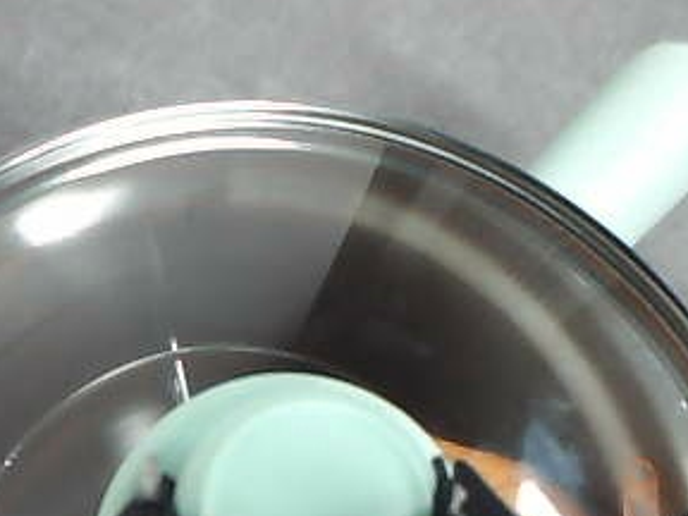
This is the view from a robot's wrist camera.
Operator: From where this photo was taken, how far away is the spot at pixel column 187, row 252?
Robot: Roughly 19.8 cm.
Operator: From where this photo was taken, how far away is the spot at pixel column 617, row 201?
Robot: Roughly 23.7 cm.
Operator: From where this photo was taken, how far away is the spot at pixel column 103, row 197?
Robot: Roughly 19.0 cm.
Operator: From where this photo was taken, how far away is the spot at pixel column 273, row 490?
Robot: Roughly 11.7 cm.
